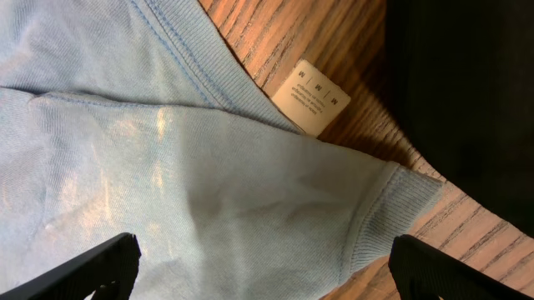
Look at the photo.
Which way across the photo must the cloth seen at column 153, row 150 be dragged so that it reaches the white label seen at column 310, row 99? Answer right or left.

right

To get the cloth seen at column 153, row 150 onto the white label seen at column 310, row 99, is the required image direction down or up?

up

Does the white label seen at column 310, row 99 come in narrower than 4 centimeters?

yep

